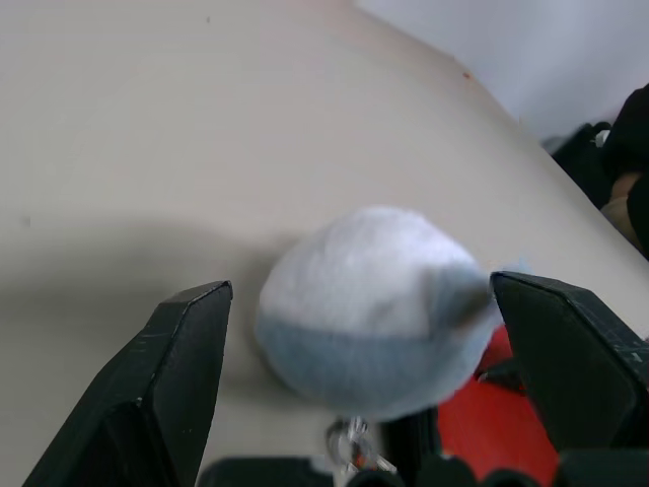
From where the picture was taken, the surface at [194, 442] is about 73 mm away.
The depth offset of the surface at [215, 255] relative to the surface at [371, 276] is 51 mm.
The camera sees the surface at [334, 291] at a depth of 103 mm.
In camera coordinates, the surface at [382, 252] has a depth of 107 mm.
As the crow flies, the surface at [382, 252] to the surface at [446, 60] is 796 mm.
Measured from the camera, the surface at [446, 60] is 775 mm away.
